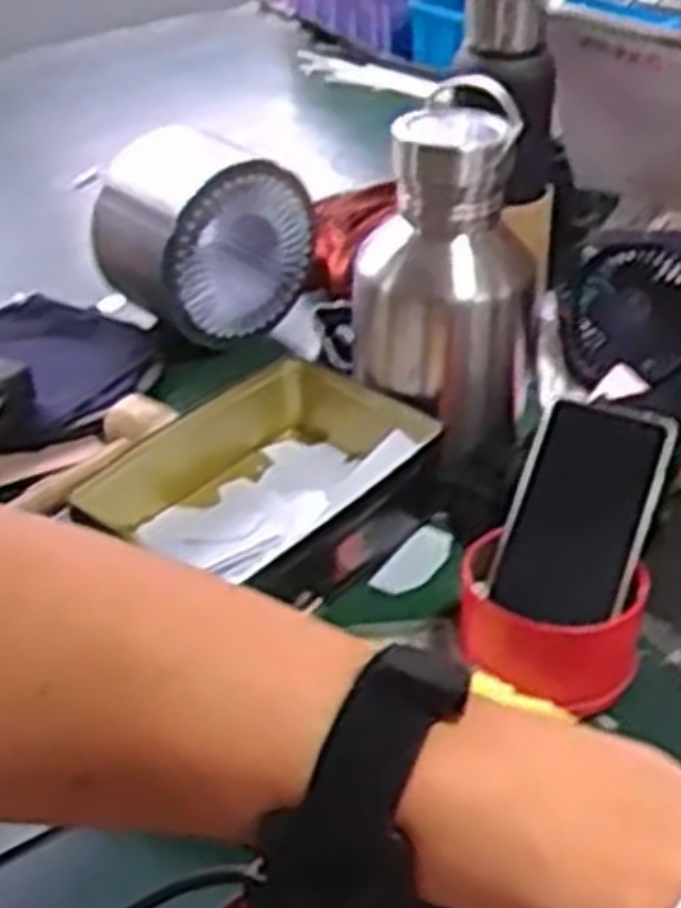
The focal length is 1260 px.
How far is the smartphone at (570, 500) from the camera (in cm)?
73.0
